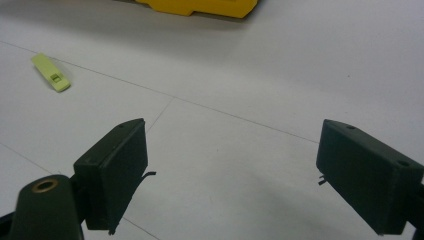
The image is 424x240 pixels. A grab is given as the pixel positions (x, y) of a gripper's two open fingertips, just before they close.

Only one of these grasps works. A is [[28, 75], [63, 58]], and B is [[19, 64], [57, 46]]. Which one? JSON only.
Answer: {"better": "A", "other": "misses"}

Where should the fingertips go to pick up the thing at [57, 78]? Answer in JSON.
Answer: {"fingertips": [[33, 83], [69, 64]]}

